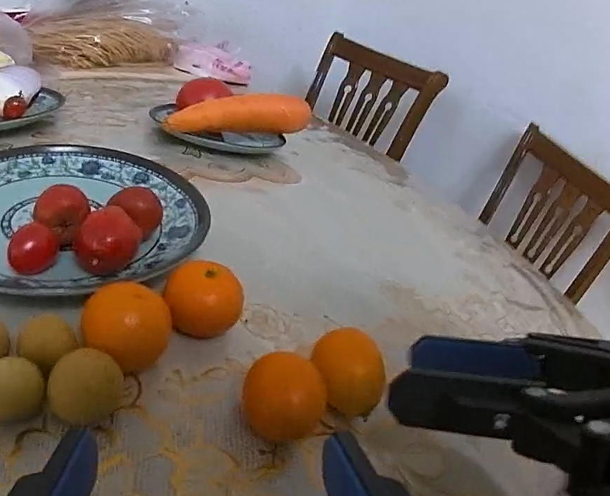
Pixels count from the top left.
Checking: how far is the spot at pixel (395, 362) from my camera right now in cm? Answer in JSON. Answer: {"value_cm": 22.5}
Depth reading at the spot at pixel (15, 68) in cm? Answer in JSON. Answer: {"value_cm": 32.8}
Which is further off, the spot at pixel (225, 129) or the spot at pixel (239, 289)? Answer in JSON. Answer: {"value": "spot at pixel (225, 129)"}
